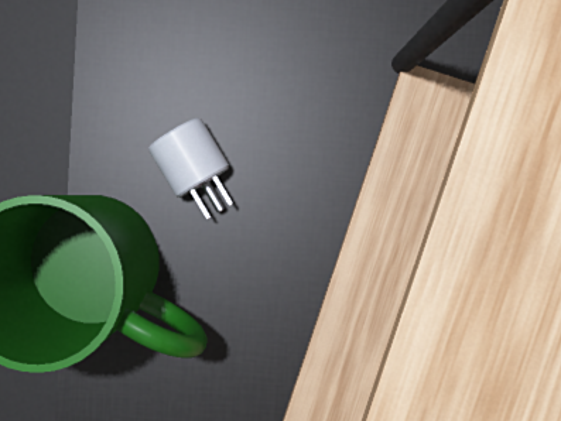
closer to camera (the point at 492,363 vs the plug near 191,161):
point at 492,363
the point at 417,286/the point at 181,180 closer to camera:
point at 417,286
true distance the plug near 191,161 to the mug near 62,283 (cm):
10
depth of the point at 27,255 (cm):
43
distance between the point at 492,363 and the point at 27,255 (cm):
27
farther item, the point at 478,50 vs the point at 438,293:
point at 478,50
